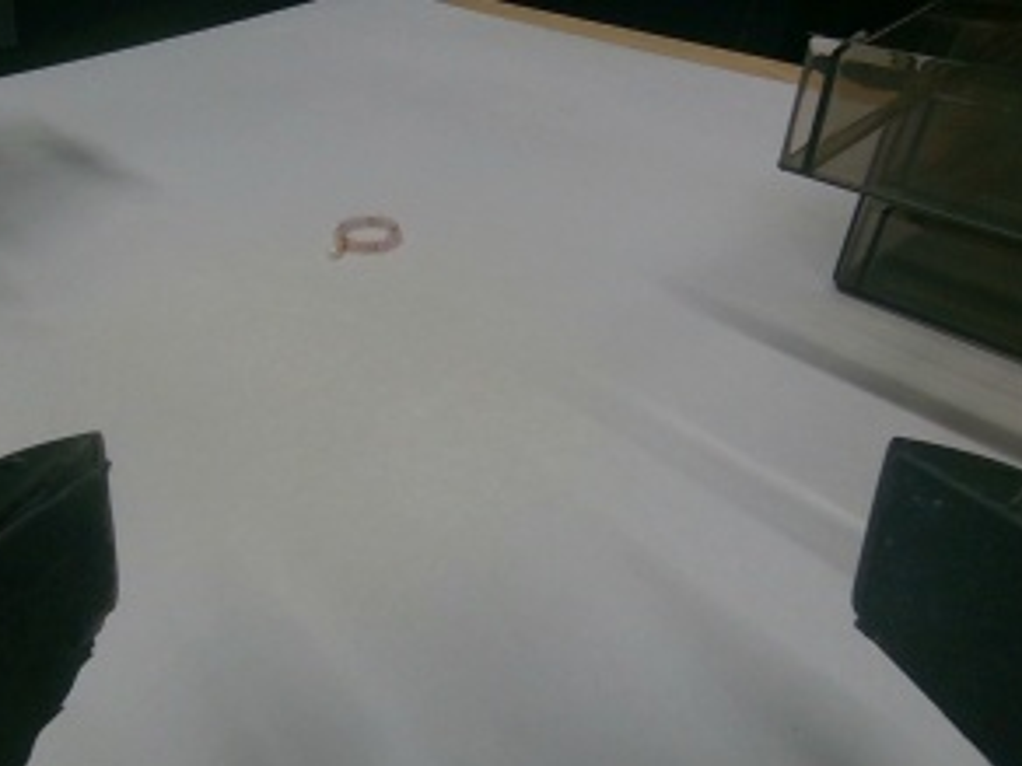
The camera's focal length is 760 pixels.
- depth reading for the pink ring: 31 cm
